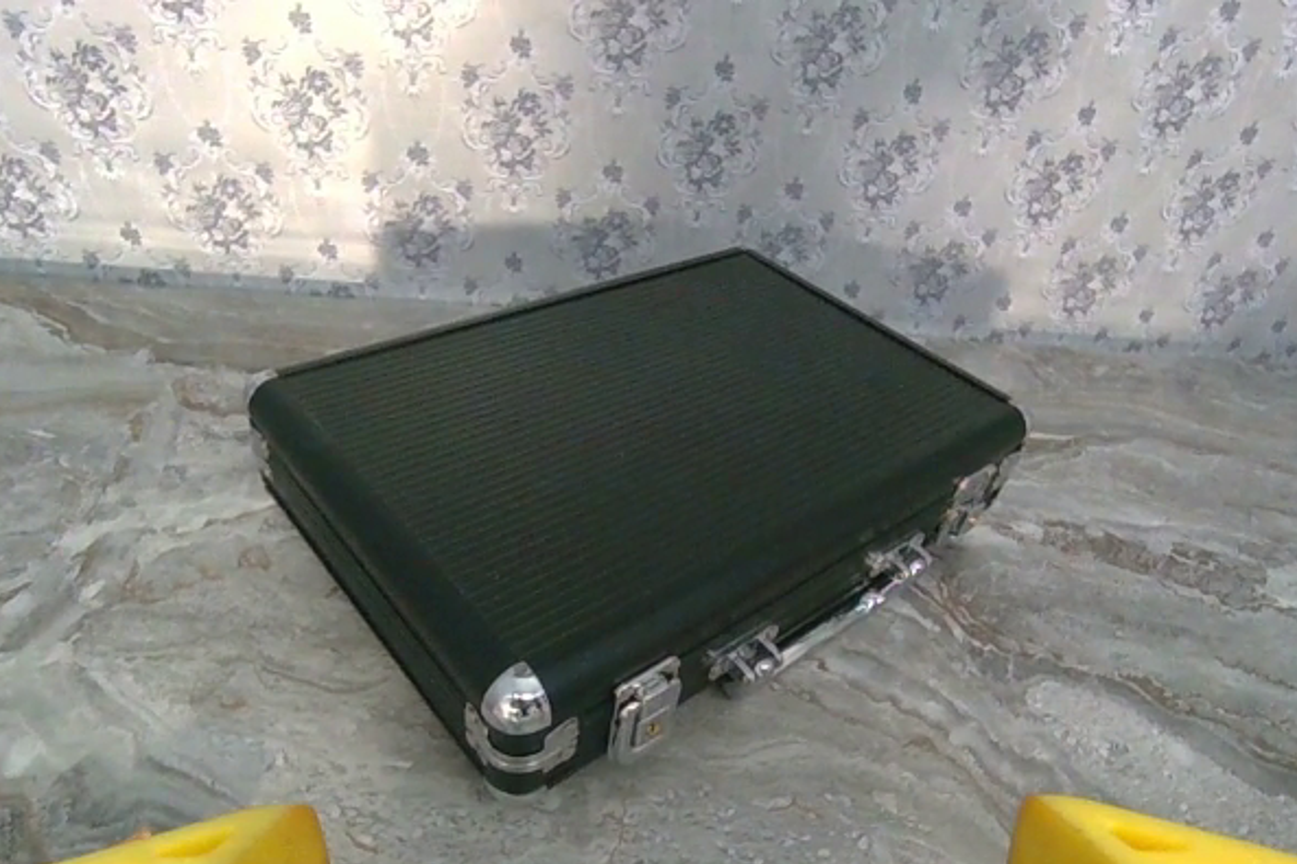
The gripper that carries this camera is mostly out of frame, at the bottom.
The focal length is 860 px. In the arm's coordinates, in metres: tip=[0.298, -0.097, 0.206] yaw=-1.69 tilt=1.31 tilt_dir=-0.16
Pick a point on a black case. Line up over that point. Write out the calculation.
Black case: pixel (604, 501)
Where the gripper would land: below the image
Gap right in the image ≈ -0.004 m
Gap up in the image ≈ 0.198 m
Image right, in the arm's axes = (cos(yaw), sin(yaw)) = (cos(-1.69), sin(-1.69)) = (-0.119, -0.993)
Image up, in the arm's axes = (-sin(yaw), cos(yaw)) = (0.993, -0.119)
Move = gap right × image right + gap up × image up = -0.004 × (-0.119, -0.993) + 0.198 × (0.993, -0.119) = (0.197, -0.020) m
Goal = tip + move = (0.298, -0.097) + (0.197, -0.020) = (0.495, -0.117) m
Length of the move = √(0.197² + (-0.020)²) = 0.198 m
Already lined up (within 0.02 m)? 0.198 ≥ 0.02, so no
